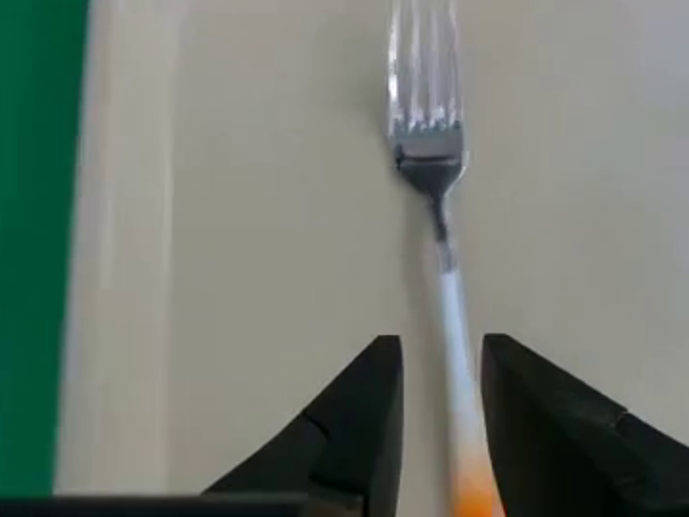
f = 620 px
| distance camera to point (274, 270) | 20 cm |
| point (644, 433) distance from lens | 7 cm |
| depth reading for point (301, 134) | 21 cm |
